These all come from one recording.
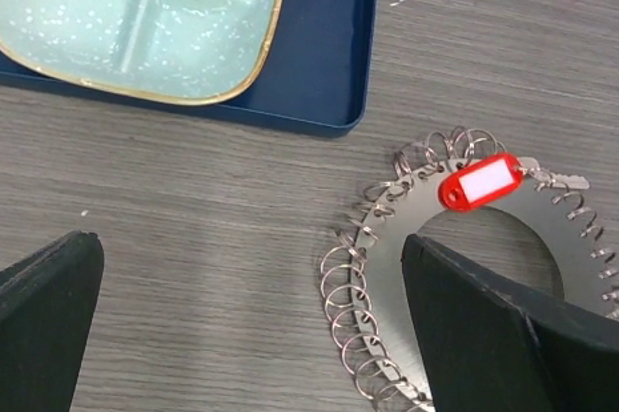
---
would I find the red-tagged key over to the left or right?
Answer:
right
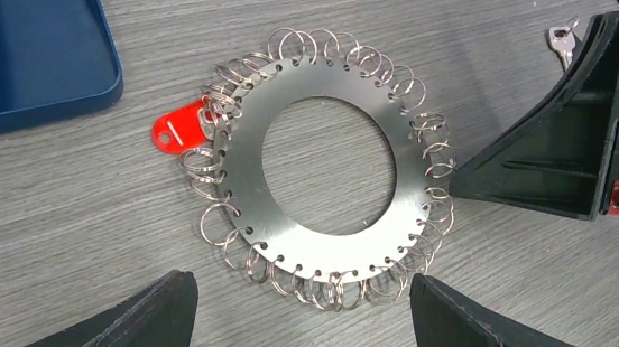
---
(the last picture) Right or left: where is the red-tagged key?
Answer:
left
